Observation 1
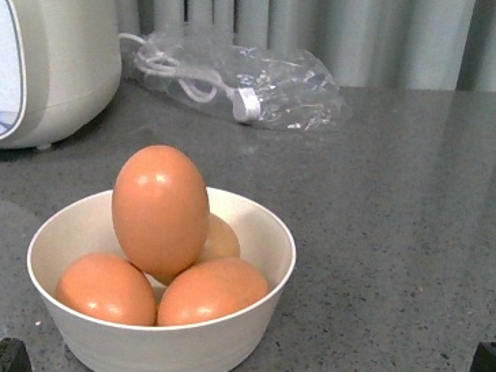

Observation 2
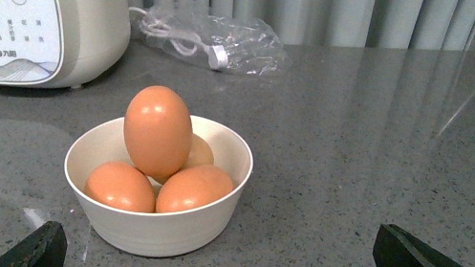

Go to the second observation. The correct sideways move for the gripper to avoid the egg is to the right.
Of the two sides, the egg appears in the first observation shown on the left.
